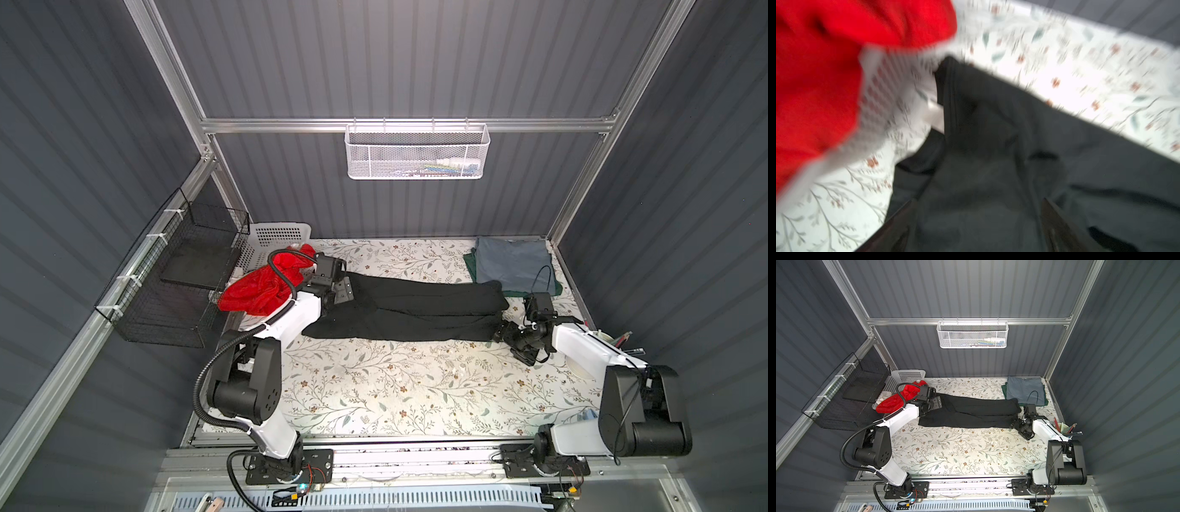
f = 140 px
Sideways adjustment for the red t-shirt at pixel (x=819, y=65)?
Answer:
left by 0.086m
In the end effector frame, what up/down move lines me up with the red t-shirt at pixel (x=819, y=65)?
Answer:
up by 0.081m
How much further along its pointing direction must the tool tip go to reach the level of the red t-shirt at pixel (x=819, y=65)?
Answer:
0.023m
